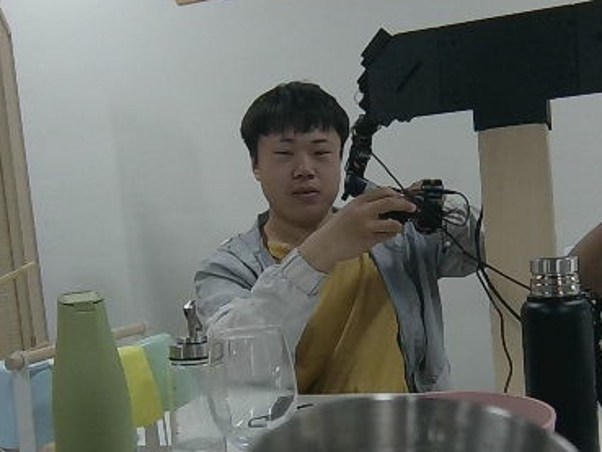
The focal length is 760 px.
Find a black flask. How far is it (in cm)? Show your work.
Pixel: (558, 345)
Edge pixels: (525, 366), (594, 361)
Apparent size = sqrt((594 - 525)^2 + (366 - 361)^2) = 69 px
True size ≈ 6.6 cm
Distance from the camera = focal length * true size / apparent size = 760 * 6.6 / 69 = 72.7 cm
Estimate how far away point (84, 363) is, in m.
0.665
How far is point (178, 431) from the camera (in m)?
0.828
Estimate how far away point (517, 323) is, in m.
1.050
